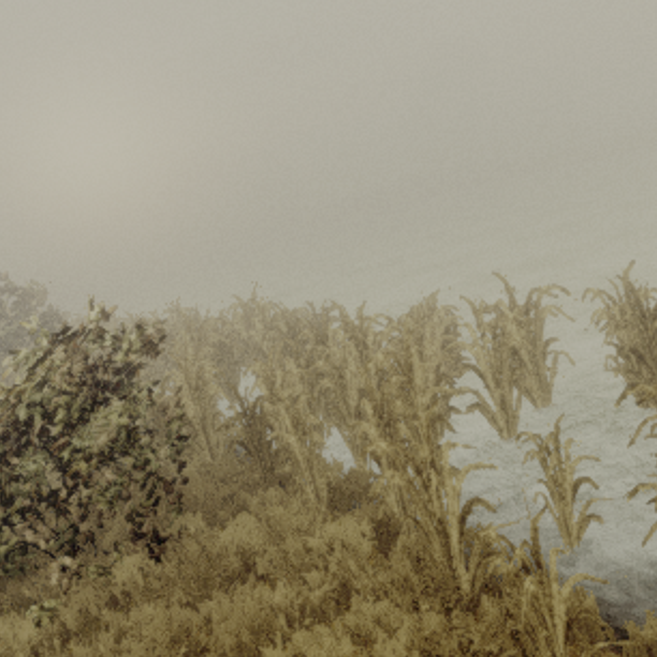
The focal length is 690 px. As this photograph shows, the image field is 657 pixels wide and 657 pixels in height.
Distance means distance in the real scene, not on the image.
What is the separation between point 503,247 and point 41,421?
22.0 m

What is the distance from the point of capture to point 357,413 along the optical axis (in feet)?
28.4

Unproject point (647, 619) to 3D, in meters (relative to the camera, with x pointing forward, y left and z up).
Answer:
(4.87, -1.99, -1.79)

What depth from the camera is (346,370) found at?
8.64 m

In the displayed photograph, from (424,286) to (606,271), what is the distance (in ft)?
19.3

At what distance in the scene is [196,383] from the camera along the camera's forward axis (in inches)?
365

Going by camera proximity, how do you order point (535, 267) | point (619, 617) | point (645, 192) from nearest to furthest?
point (619, 617), point (535, 267), point (645, 192)

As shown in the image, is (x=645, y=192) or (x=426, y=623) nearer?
(x=426, y=623)

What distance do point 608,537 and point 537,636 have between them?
2.32 meters

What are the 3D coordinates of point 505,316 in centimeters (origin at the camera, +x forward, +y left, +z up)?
(842, -205, 20)

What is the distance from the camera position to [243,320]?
14.1 meters

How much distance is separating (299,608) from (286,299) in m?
21.5

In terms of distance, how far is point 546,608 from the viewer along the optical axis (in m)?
4.30

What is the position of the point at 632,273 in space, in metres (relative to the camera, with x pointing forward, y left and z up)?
(16.74, -6.99, 1.41)

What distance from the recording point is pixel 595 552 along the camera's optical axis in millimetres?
6286

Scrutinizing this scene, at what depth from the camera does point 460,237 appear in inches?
1299

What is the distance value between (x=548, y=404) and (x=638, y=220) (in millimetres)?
17643

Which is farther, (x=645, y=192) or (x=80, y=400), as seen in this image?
(x=645, y=192)

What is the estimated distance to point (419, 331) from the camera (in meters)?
9.06

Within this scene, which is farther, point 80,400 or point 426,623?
point 80,400

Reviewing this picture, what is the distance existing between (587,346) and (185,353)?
6756 millimetres

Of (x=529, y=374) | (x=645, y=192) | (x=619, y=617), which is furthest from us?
(x=645, y=192)
